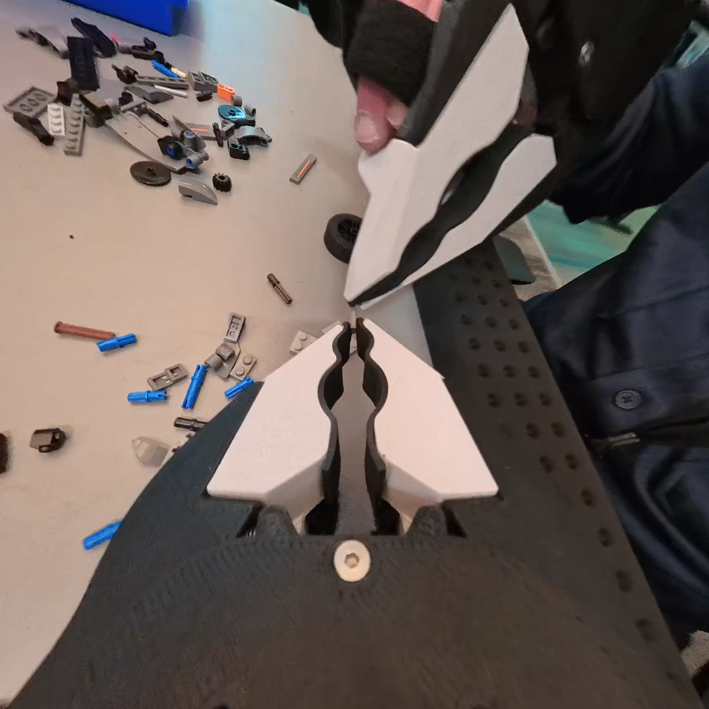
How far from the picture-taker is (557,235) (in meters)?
2.07

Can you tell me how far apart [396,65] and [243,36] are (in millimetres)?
397

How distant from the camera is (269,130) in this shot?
11.22 inches

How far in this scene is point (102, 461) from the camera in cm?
13.1

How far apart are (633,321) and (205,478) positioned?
0.29 m

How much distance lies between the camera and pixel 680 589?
0.701ft

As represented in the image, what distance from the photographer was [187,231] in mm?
201

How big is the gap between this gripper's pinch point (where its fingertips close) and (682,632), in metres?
0.43

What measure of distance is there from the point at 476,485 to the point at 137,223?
23.7cm

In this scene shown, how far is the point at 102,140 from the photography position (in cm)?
21.1

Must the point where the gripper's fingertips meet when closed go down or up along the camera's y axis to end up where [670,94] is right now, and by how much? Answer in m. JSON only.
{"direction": "up", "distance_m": 0.209}

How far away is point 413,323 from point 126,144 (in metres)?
0.25

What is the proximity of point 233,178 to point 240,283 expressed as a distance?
106mm

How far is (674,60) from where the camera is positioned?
4.677ft

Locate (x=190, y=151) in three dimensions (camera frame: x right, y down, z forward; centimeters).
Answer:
(-12.0, -14.9, 21.8)

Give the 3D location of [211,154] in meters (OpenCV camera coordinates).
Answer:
(-0.116, -0.163, 0.243)

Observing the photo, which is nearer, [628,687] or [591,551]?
[628,687]

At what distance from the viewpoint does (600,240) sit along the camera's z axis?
7.379 feet

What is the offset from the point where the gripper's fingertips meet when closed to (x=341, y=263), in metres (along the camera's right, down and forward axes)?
(-0.011, -0.057, 0.085)

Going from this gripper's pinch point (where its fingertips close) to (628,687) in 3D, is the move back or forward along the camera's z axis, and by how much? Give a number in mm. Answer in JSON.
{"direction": "back", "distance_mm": 114}

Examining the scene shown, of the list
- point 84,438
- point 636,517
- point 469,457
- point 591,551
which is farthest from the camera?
point 636,517

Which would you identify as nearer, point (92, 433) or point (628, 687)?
point (628, 687)

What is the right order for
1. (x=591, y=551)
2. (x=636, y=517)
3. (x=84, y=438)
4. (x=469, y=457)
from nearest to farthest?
(x=469, y=457) → (x=84, y=438) → (x=591, y=551) → (x=636, y=517)

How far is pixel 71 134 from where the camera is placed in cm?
19.9

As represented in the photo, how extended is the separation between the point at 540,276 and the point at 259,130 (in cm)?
190.8

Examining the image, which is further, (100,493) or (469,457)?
(100,493)

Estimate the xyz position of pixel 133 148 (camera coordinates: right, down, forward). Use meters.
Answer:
(-0.161, -0.150, 0.216)
